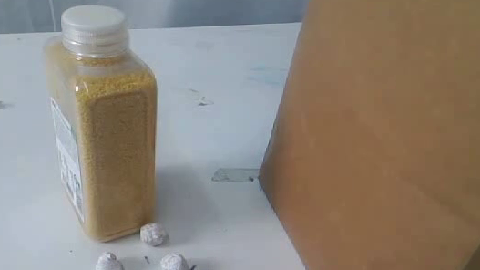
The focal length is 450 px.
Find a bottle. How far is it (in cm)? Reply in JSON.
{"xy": [103, 123], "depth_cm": 27.2}
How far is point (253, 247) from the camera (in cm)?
34.3
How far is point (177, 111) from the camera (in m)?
0.50
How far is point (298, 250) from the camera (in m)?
0.34
